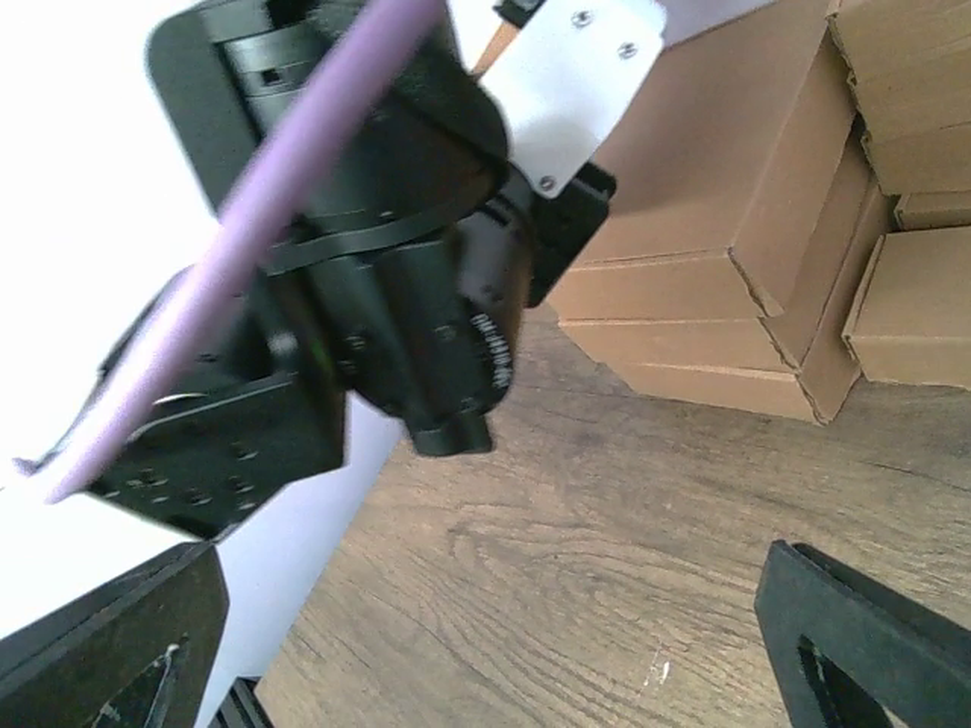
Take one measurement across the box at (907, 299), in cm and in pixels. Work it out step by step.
Physical size ≈ 10.6 cm
Opposite edges: (907, 232), (907, 382)
Size in pixels = 382 - 232 = 150 px
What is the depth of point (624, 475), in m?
0.536
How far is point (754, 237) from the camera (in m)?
0.347
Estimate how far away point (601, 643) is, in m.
0.460
